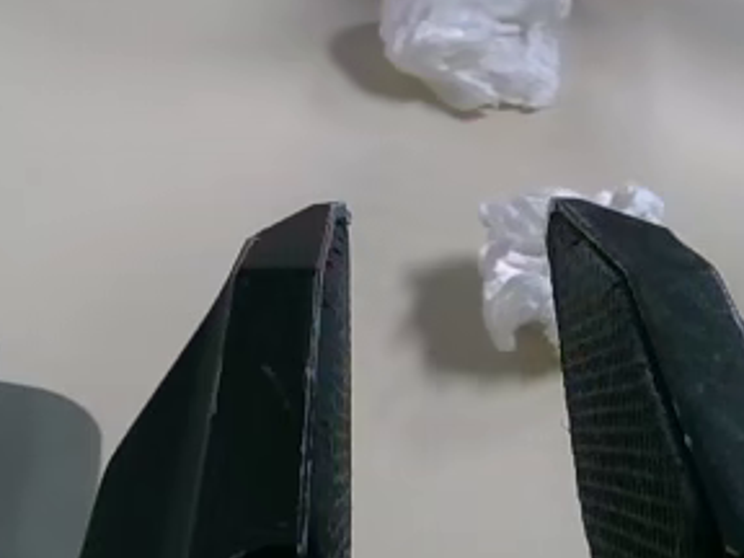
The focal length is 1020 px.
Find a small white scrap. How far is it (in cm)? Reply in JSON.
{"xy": [471, 29], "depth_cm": 31.9}
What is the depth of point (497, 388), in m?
0.222
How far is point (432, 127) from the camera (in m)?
0.301
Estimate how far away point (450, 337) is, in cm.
23.3
